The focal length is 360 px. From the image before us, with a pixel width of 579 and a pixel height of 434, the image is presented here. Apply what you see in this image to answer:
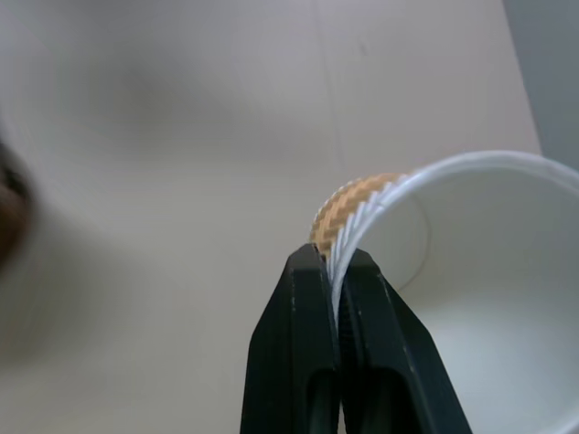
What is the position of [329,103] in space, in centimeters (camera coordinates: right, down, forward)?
(3.9, -10.9, 34.8)

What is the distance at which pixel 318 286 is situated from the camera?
67 mm

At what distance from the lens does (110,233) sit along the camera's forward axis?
0.726ft

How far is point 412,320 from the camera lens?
0.065 meters

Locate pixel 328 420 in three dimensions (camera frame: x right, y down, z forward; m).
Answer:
(0.006, 0.033, 0.057)

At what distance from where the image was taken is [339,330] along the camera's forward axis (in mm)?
68

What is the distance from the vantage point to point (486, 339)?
0.353 ft

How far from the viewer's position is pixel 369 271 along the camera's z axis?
7.2 centimetres

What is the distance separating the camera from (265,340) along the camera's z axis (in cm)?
6.3

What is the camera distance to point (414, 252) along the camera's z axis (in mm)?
126

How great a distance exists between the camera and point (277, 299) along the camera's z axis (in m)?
0.069
